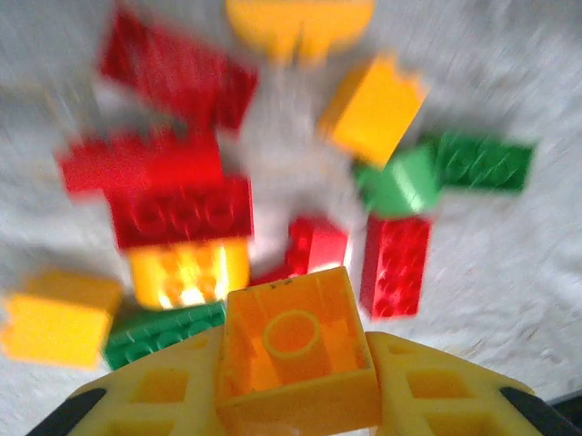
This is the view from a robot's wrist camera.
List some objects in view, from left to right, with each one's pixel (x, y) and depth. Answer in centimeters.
1. yellow toy brick: [58, 317]; 15.7 cm
2. red toy brick: [125, 163]; 14.6 cm
3. green toy brick: [140, 335]; 18.0 cm
4. yellow toy brick: [185, 274]; 17.8 cm
5. red toy brick: [198, 83]; 15.5 cm
6. red toy brick: [224, 210]; 17.2 cm
7. yellow toy brick: [312, 28]; 14.8 cm
8. red toy brick: [316, 243]; 17.7 cm
9. yellow toy brick: [373, 108]; 16.4 cm
10. red toy brick: [395, 251]; 20.5 cm
11. green toy brick: [408, 185]; 18.2 cm
12. green toy brick: [486, 163]; 19.9 cm

